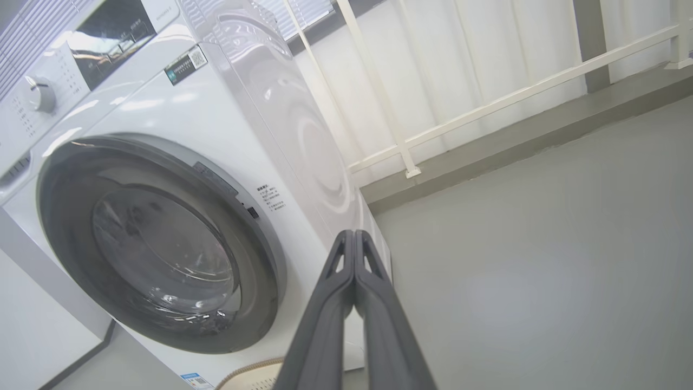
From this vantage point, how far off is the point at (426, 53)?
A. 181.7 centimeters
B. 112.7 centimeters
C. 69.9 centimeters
B. 112.7 centimeters

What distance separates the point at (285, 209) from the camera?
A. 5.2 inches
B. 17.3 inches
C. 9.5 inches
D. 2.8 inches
B. 17.3 inches

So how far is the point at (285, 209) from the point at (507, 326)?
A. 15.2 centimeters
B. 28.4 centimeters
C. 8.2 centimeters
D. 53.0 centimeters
D. 53.0 centimeters

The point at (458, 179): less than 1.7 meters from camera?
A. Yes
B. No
A. Yes

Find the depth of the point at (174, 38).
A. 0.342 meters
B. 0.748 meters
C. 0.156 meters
A. 0.342 meters

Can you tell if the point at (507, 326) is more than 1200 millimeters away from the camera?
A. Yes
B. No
B. No

